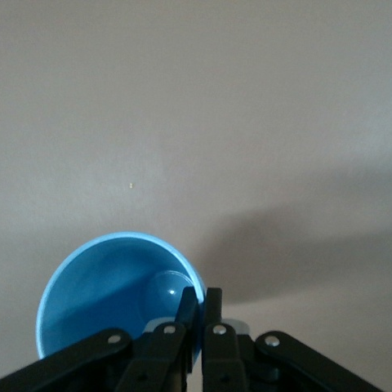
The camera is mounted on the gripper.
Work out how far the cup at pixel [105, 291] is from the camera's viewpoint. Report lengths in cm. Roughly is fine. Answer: 18 cm, roughly.
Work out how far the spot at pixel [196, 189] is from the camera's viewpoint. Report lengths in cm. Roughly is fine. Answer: 31 cm, roughly.
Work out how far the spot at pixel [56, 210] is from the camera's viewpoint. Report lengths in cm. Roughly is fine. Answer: 33 cm, roughly.
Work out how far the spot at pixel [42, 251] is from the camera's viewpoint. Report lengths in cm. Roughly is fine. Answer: 34 cm, roughly.
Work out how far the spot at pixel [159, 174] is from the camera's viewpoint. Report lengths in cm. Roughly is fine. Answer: 31 cm, roughly.
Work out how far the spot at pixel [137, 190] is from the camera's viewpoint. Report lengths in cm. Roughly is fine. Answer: 32 cm, roughly.
